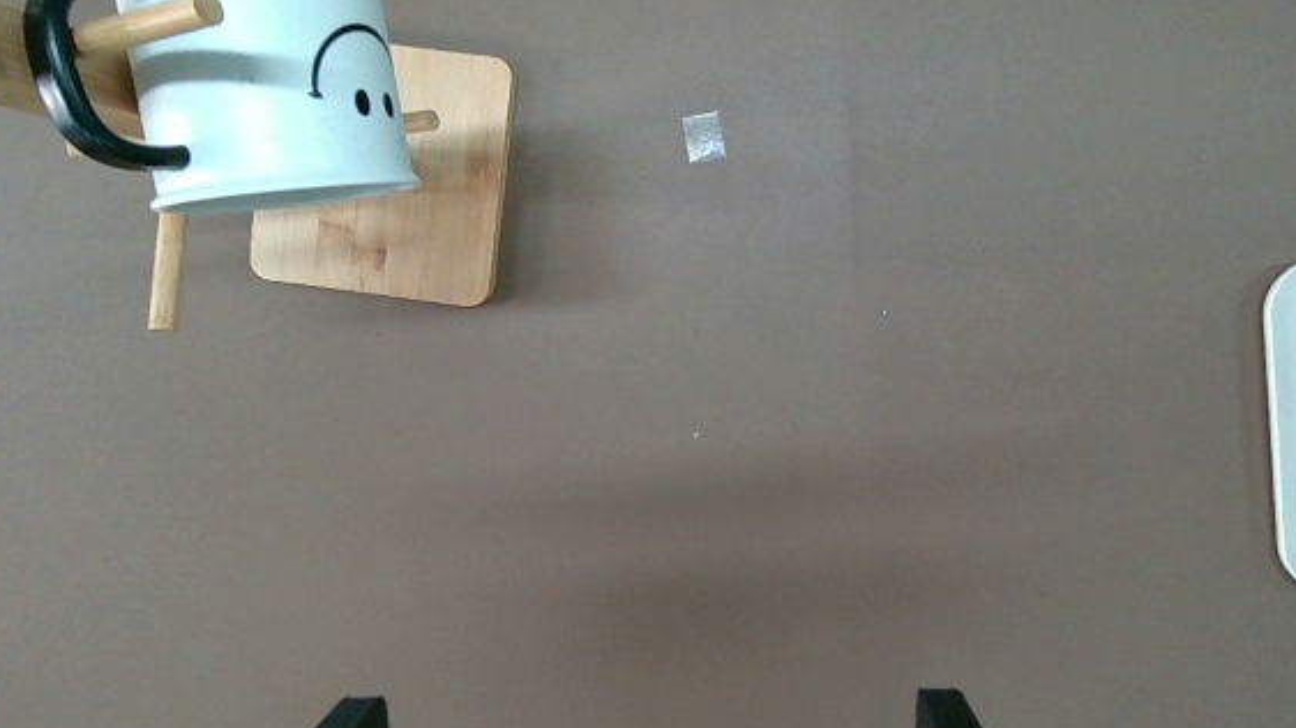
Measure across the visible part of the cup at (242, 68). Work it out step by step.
Real span ≈ 10.9 cm
Edge pixels: (48, 103), (386, 43)
Span in the image = √((386 - 48)² + (103 - 43)²) = 343 px
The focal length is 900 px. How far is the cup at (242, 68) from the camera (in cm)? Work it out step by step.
Depth = focal length · real span / span in the image = 900 · 10.9 / 343 = 28.6 cm
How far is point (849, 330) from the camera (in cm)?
58.0
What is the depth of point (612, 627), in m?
0.608
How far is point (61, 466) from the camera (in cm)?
61.2
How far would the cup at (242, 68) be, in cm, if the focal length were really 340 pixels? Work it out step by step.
Depth = focal length · real span / span in the image = 340 · 10.9 / 343 = 10.8 cm
